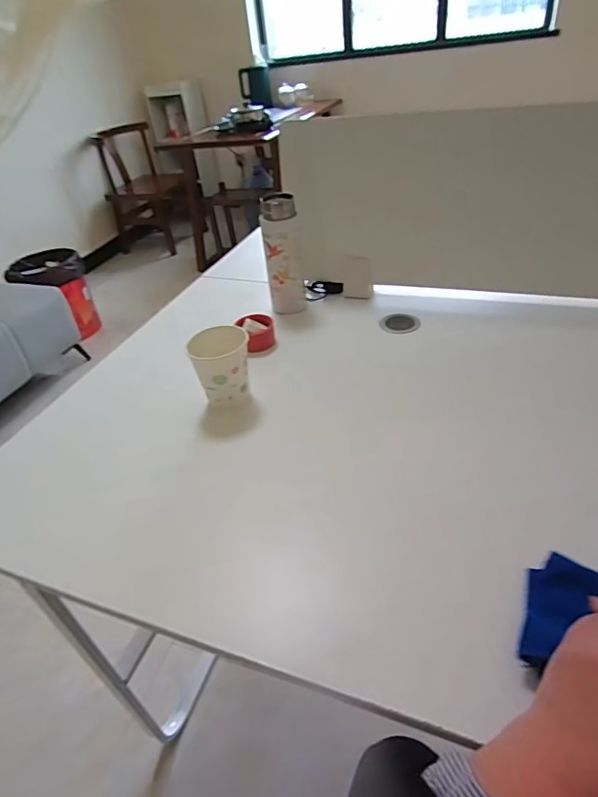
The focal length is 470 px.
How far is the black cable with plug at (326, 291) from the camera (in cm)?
80.3
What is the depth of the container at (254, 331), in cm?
68.7
